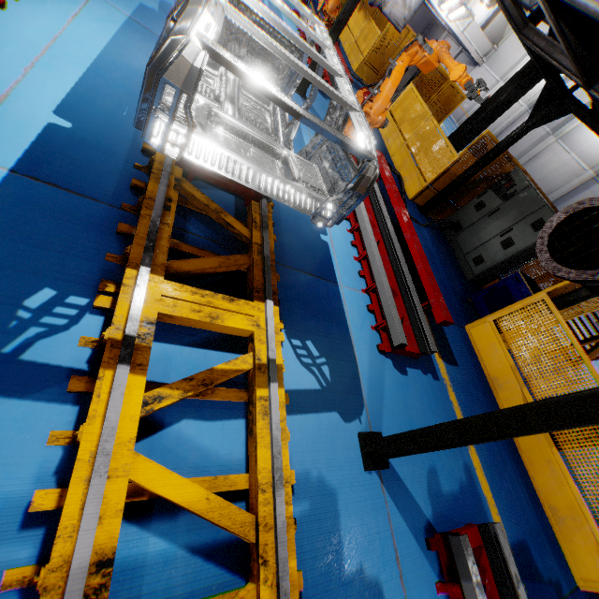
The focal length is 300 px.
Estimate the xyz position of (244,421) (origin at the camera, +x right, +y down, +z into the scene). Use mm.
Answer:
(-475, 1059, 2598)

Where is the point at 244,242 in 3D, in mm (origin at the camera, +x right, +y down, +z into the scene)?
(-654, -676, 3576)

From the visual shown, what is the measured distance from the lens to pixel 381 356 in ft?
13.6

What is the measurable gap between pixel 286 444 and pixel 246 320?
114 cm

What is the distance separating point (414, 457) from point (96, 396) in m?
3.37

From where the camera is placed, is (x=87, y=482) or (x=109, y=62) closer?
(x=87, y=482)

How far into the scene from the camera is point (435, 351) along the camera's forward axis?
4316 mm

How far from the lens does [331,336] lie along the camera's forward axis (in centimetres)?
377

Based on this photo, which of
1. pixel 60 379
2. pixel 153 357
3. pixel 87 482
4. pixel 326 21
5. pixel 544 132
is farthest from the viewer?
pixel 544 132

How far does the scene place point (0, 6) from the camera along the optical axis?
128 inches

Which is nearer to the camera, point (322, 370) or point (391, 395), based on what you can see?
point (322, 370)

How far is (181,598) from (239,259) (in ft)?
8.79

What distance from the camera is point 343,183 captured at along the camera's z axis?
9.70 feet

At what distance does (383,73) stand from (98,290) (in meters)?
15.0

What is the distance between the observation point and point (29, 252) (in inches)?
89.8

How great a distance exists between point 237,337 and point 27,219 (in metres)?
1.94

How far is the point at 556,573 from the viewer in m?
4.03

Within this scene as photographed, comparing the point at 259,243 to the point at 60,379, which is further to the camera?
the point at 259,243

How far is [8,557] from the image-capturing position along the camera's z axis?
154 centimetres

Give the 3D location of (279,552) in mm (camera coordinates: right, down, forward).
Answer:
(-136, 1710, 2023)

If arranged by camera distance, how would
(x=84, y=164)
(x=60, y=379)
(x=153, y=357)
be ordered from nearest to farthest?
(x=60, y=379) < (x=153, y=357) < (x=84, y=164)

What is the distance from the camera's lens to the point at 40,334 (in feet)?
6.80

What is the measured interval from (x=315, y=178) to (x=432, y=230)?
612 centimetres
